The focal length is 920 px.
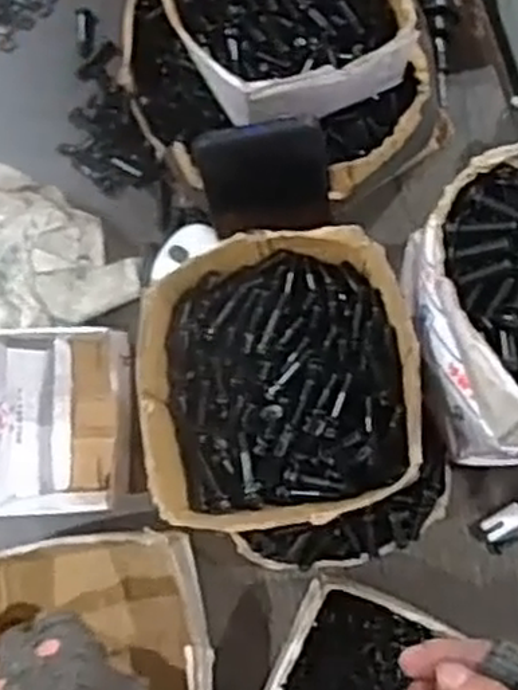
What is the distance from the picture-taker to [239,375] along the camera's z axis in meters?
0.543

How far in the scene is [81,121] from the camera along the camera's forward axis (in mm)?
700

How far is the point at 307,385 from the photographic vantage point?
1.746ft

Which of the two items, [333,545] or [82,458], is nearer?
[333,545]

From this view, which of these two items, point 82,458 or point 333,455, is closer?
point 333,455

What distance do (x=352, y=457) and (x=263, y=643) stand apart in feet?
0.595

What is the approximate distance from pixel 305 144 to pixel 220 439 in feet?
0.601

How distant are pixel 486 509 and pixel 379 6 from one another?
352 millimetres

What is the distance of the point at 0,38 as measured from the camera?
72.3 cm

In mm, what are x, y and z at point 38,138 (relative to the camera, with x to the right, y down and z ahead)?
(-170, -159, 701)

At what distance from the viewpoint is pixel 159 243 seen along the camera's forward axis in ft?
2.230

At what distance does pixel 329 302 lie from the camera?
1.781ft

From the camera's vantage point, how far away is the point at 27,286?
659 millimetres

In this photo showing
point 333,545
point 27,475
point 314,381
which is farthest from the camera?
point 27,475

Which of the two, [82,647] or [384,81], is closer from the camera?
[82,647]

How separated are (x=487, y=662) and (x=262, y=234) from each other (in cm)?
25.9

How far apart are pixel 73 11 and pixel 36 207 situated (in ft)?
0.564

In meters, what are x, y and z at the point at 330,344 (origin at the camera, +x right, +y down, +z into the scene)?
(0.042, -0.001, 0.539)

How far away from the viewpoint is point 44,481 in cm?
65.9

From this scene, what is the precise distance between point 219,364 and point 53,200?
0.228 metres

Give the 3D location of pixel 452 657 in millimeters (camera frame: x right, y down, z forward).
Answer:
(101, 160, 496)

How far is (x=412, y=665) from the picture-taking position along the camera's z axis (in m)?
0.500

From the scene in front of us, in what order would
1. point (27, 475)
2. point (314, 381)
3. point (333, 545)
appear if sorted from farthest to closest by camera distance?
point (27, 475)
point (333, 545)
point (314, 381)
